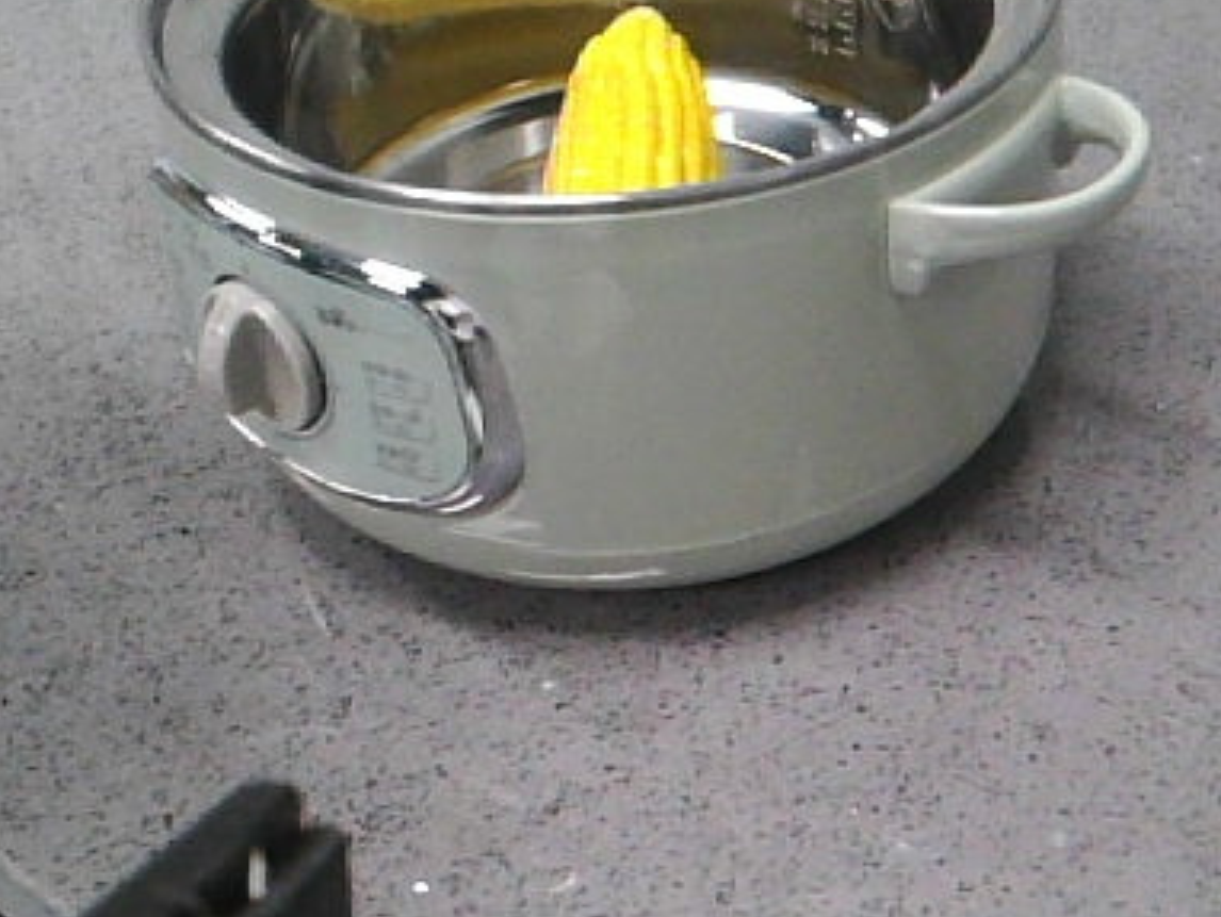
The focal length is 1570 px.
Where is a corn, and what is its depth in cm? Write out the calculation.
Location: (637, 113)
Opposite edges: (563, 105), (703, 93)
Size in the image = √((703 - 563)² + (105 - 93)²) = 141 px
Physical size ≈ 4.1 cm
Distance = focal length · physical size / size in the image = 1570 · 4.1 / 141 = 45.7 cm
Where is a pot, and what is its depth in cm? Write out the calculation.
Location: (679, 385)
Opposite edges: (181, 280), (1115, 93)
Size in the image = √((1115 - 181)² + (280 - 93)²) = 953 px
Physical size ≈ 22.8 cm
Distance = focal length · physical size / size in the image = 1570 · 22.8 / 953 = 37.6 cm
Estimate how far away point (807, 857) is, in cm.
36.4
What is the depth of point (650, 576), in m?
0.397
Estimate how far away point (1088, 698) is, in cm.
39.6
